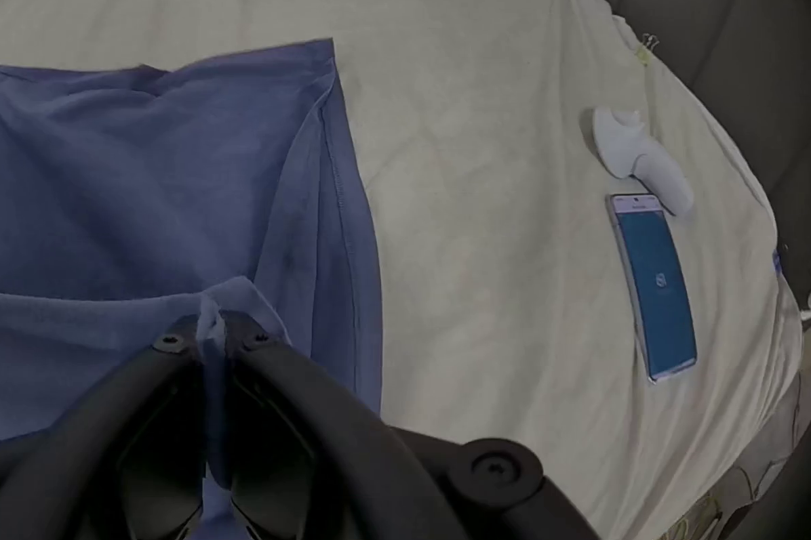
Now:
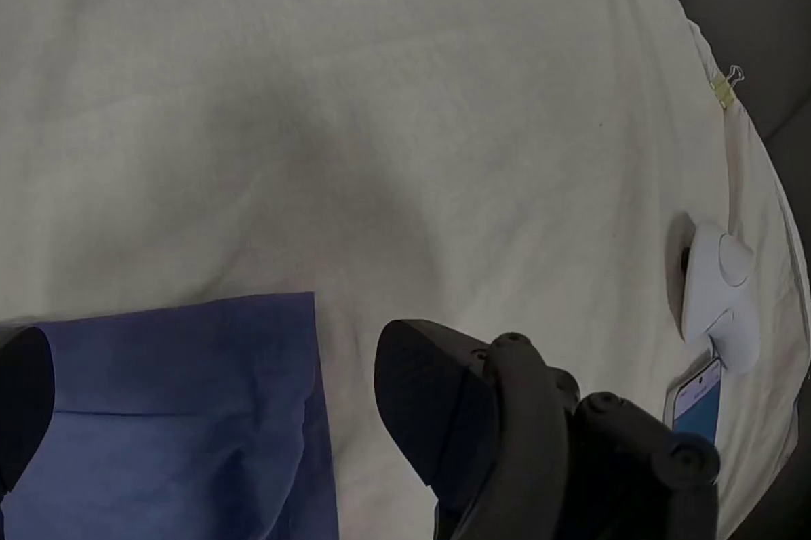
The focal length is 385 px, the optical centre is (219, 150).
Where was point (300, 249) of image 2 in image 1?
[365, 86]
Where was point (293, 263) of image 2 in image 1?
[363, 90]
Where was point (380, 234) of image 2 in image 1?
[399, 85]
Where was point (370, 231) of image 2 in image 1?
[395, 83]
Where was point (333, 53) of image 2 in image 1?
[376, 27]
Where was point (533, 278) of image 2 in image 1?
[478, 109]
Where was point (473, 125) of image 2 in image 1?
[444, 55]
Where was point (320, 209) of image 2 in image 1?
[373, 75]
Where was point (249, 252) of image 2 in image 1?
[344, 86]
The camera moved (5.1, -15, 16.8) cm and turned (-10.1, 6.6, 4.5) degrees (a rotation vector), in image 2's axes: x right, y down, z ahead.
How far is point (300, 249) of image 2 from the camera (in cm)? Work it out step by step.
Same point in image 1: (365, 86)
Lens distortion: small
Without the rotation = (365, 86) rotated by (10.1, -6.6, -4.5) degrees = (314, 7)
Shift in y = 7 - 249 = -242 px
Pixels from centre = 7 - 150 = -143 px
Depth = (focal length * move down - pixels from centre * move ahead) / shift = (385 * (-15) - (-143) * 16.8) / (-242) = (-5775 - (-2402.4)) / (-242) = -3372.6 / (-242) = 13.9 cm
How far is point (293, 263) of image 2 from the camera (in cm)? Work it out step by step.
Same point in image 1: (363, 90)
Lens distortion: small
Without the rotation = (363, 90) rotated by (10.1, -6.6, -4.5) degrees = (312, 12)
Shift in y = 12 - 263 = -251 px
Pixels from centre = 12 - 150 = -138 px
Depth = (focal length * move down - pixels from centre * move ahead) / shift = (385 * (-15) - (-138) * 16.8) / (-251) = (-5775 - (-2318.4)) / (-251) = -3456.6 / (-251) = 13.8 cm
